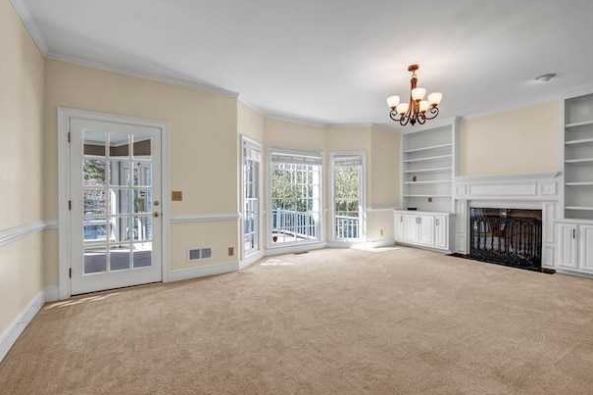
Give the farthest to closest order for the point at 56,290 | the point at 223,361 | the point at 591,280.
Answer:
the point at 591,280
the point at 56,290
the point at 223,361

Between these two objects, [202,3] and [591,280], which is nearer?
[202,3]

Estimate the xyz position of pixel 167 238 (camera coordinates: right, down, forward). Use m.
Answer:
(-1.65, 0.53, 3.88)

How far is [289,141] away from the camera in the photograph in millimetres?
5902

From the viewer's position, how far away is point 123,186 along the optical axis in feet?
11.8

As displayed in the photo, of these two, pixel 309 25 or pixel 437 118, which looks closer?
pixel 309 25

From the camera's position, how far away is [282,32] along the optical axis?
2819 millimetres

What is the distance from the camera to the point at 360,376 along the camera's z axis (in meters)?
1.86

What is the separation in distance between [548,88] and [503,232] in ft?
7.60

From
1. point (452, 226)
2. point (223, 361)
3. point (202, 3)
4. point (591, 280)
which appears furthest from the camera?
point (452, 226)

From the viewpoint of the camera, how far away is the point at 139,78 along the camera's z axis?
373 centimetres

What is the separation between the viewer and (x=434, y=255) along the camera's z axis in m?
5.56

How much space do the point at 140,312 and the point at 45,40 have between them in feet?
9.20

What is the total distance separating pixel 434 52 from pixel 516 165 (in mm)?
3068

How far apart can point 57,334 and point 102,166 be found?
1.83 m

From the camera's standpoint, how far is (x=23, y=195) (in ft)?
8.66

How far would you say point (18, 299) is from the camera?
8.15ft

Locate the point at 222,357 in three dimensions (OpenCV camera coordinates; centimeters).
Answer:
(-51, 111, 209)

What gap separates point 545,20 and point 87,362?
4478mm

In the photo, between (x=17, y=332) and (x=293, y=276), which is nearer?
(x=17, y=332)

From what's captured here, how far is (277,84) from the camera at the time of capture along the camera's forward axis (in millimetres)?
4168

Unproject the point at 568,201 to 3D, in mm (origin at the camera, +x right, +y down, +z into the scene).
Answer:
(4047, 61, 4464)

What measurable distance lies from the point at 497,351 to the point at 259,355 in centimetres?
171
